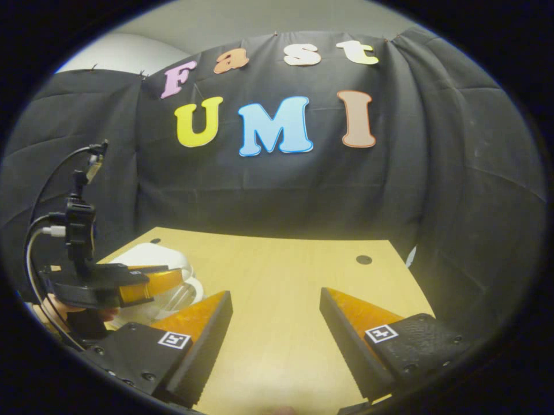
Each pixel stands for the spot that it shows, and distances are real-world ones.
Input: How far is the spot at pixel (325, 169) away from the spot at pixel (360, 221)?
Output: 0.294 m
Input: What is the direct line distance between the spot at pixel (276, 182) and the spot at pixel (215, 160)?
Output: 0.303 m
Input: How far into the scene is the spot at pixel (276, 182), counting from the camera?
Output: 0.799 m
Input: From the camera, how far is the spot at pixel (325, 169)?
Output: 0.747 m
Input: I need the actual distance from the spot at pixel (319, 117) to the spot at pixel (311, 127), not the on-screen one.
Output: 0.059 m
Input: Tell me how far into the scene the spot at pixel (215, 160) sits, measured from the camera.
Output: 0.818 m
Input: Guess how far the spot at pixel (309, 185) is from the lens.
Output: 0.776 m
Input: Quick one: depth of the spot at pixel (319, 117)?
Output: 0.697 m
